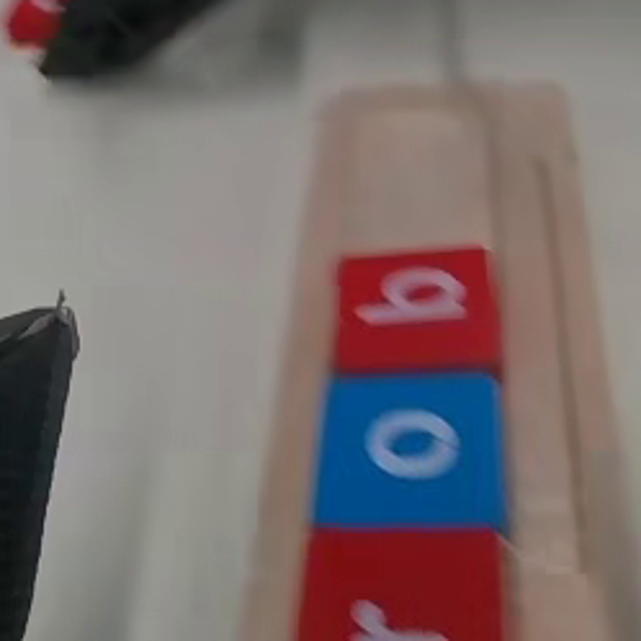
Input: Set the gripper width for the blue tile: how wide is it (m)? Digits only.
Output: 0.030
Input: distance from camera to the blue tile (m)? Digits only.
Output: 0.167
